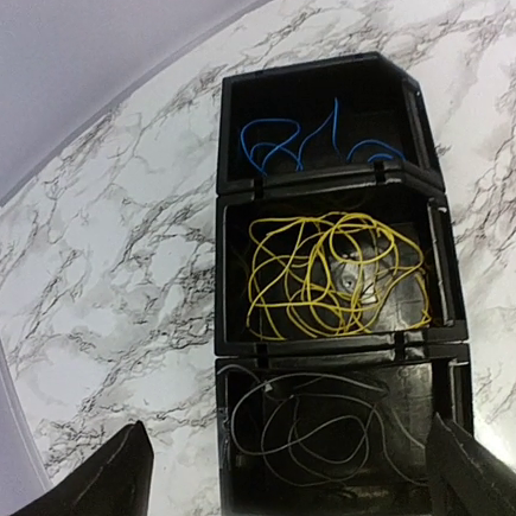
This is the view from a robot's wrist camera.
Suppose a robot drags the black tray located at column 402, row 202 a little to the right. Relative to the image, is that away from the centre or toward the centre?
away from the centre
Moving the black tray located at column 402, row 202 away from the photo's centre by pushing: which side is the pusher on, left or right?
left
